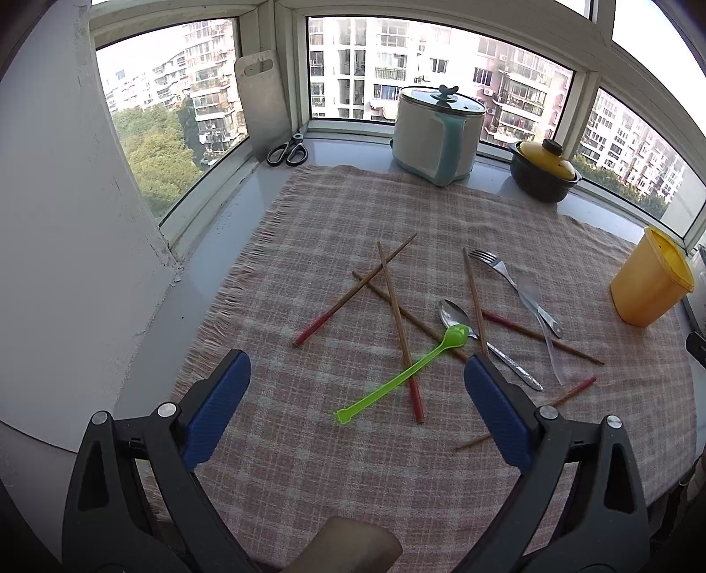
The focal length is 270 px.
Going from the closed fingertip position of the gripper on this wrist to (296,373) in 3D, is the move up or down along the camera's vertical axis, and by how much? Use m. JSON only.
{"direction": "down", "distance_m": 0.060}

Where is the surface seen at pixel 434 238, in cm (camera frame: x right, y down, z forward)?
(11.6, -5.7, 37.6)

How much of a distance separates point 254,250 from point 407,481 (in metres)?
0.333

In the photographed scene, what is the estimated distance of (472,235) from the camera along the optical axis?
0.380 metres

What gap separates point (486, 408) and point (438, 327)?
0.207m

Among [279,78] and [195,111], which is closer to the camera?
[195,111]

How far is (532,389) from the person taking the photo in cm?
23.8

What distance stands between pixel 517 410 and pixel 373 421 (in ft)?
0.608

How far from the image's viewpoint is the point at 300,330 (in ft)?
0.934

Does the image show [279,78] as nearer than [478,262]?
No

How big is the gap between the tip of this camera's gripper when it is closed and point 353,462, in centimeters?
14.8

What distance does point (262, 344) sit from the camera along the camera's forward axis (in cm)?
27.3

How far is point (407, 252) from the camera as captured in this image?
1.176 ft

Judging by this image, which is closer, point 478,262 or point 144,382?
point 144,382

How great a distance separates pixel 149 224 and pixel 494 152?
719 millimetres

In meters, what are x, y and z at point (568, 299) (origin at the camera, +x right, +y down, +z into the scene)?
(0.320, 0.032, 0.312)

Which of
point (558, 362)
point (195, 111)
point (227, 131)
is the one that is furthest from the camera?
point (227, 131)

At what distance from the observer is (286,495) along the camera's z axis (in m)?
0.178

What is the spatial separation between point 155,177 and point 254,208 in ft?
0.595

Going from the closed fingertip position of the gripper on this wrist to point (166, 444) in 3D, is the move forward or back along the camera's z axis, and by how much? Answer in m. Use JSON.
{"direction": "back", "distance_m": 0.080}

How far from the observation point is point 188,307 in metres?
0.299

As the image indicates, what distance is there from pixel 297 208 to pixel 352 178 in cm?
12.5

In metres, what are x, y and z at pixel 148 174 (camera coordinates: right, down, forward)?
(-0.315, -0.159, 0.305)

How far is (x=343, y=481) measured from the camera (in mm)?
190

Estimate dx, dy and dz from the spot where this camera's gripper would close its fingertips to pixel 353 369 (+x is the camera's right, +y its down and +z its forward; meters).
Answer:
(-0.001, 0.056, 0.129)

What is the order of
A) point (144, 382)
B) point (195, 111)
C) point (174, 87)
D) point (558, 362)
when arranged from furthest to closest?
point (195, 111), point (174, 87), point (558, 362), point (144, 382)

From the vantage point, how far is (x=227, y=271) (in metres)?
0.334
